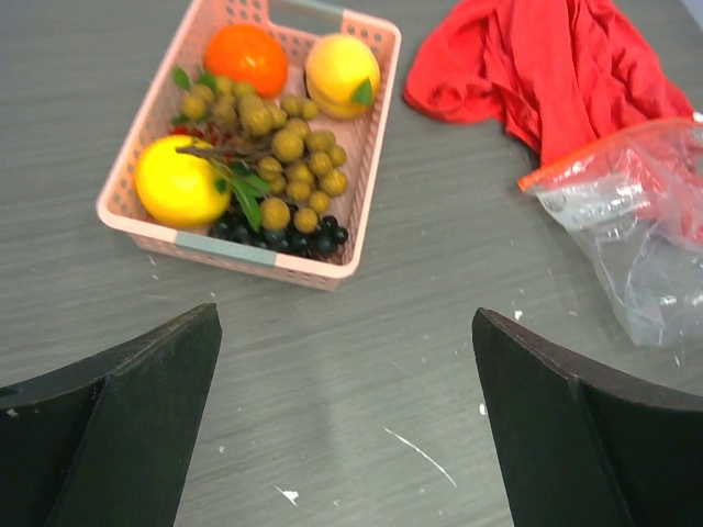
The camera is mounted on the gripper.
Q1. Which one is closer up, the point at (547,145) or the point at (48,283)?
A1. the point at (48,283)

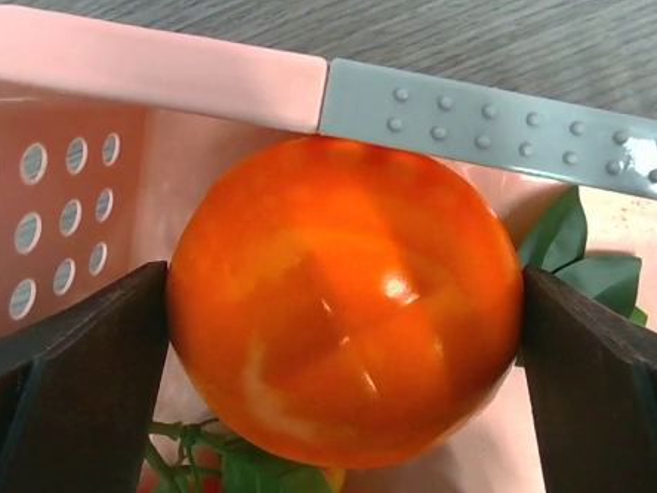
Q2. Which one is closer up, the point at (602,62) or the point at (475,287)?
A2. the point at (475,287)

